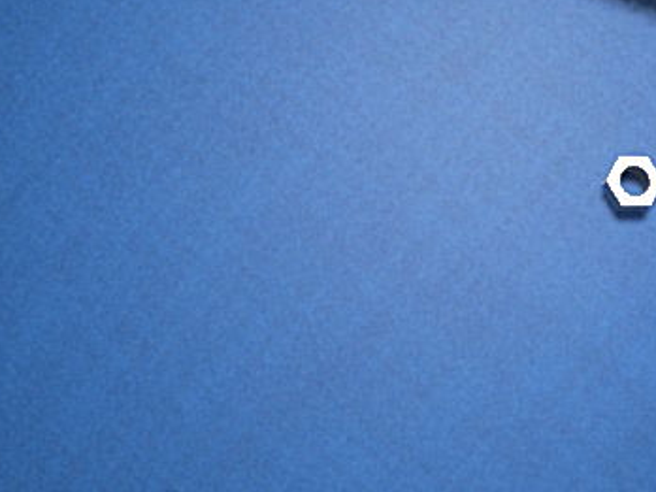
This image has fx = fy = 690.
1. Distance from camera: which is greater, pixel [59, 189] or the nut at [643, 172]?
Pixel [59, 189].
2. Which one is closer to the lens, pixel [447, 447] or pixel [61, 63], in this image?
Pixel [447, 447].
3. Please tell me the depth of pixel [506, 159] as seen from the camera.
8.5 in.
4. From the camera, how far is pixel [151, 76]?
9.7 in.
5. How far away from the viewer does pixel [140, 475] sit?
8.9 in.
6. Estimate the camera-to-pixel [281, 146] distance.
9.1 in.
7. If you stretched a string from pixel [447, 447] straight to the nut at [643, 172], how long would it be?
4.3 in.
